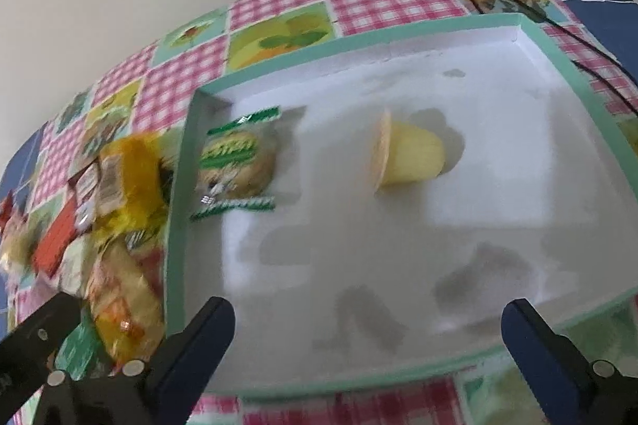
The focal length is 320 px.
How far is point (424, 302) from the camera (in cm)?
16.1
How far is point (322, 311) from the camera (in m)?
0.167
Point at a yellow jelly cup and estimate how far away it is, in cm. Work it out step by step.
Position in the image: (407, 154)
Opposite edges: (400, 121), (411, 182)
Apparent span = sqrt((411 - 400)^2 + (182 - 121)^2) = 62 px
Actual span: about 3.3 cm
Distance = focal length * actual span / apparent span = 320 * 3.3 / 62 = 17.0 cm
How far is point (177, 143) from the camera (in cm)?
24.8
